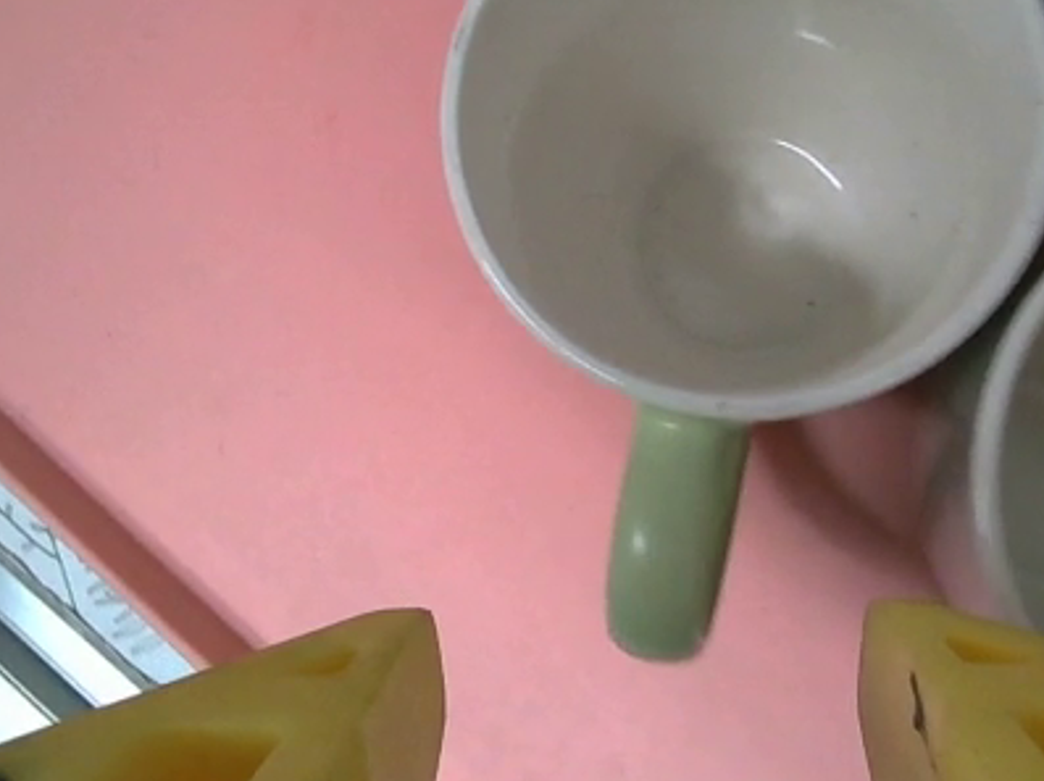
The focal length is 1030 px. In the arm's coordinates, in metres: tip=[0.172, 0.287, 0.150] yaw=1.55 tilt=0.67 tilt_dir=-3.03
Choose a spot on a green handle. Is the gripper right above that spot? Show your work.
Green handle: pixel (679, 535)
Spot straight below the gripper: (684, 600)
Error right in the picture ≈ 0.000 m
Error up in the picture ≈ 0.009 m
Picture right, in the arm's axes = (cos(yaw), sin(yaw)) = (cos(1.55), sin(1.55)) = (0.021, 1.000)
Picture up, in the arm's axes = (-sin(yaw), cos(yaw)) = (-1.000, 0.021)
Move = error right × picture right + error up × picture up = 0.000 × (0.021, 1.000) + 0.009 × (-1.000, 0.021) = (-0.009, 0.000) m
New position = tip + move = (0.172, 0.287) + (-0.009, 0.000) = (0.163, 0.287) m
Distance to move = √((-0.009)² + 0.000²) = 0.009 m
Lined up (within 0.02 m)? 0.009 < 0.02, so yes
